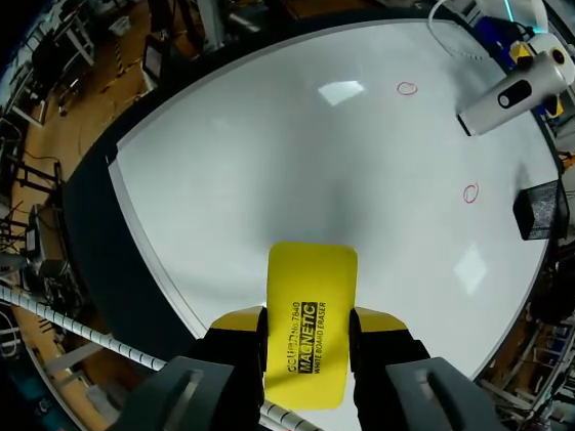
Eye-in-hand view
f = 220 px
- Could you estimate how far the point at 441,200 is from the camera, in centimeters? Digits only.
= 20.2
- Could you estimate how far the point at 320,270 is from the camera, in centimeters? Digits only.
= 10.0
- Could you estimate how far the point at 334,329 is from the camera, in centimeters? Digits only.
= 9.2
